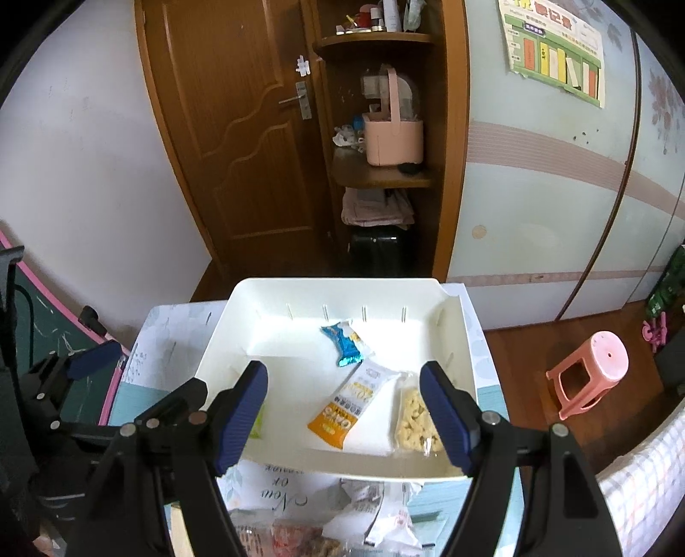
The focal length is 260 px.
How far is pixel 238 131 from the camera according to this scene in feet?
3.36

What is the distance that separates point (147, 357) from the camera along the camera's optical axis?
0.39 m

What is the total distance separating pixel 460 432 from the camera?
6.9 cm

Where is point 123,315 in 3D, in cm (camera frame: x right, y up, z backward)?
(-95.4, -9.1, -84.1)

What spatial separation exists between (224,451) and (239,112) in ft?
4.44

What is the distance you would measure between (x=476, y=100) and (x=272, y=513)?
0.85 meters

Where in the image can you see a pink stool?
(591,373)

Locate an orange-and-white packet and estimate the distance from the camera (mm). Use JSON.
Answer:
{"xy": [347, 411], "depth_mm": 292}

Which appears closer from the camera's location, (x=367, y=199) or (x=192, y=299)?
(x=367, y=199)

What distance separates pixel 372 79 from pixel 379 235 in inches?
23.41

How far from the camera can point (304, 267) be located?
154.6 centimetres

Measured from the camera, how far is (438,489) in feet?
0.74

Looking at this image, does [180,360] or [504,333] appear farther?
[504,333]

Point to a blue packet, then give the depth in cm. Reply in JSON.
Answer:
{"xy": [346, 339], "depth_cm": 36.0}

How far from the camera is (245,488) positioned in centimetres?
24.5

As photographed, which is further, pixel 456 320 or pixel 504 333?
pixel 504 333

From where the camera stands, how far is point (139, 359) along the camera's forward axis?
0.39 meters

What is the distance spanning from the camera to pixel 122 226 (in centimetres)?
81.8

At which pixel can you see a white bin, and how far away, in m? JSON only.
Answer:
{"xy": [240, 296], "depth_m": 0.367}

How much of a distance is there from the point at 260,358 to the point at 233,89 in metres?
1.22

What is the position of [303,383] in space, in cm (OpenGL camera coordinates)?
(-5.5, -12.2, -34.5)

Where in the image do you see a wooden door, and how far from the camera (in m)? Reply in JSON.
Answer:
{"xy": [240, 129], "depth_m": 1.016}
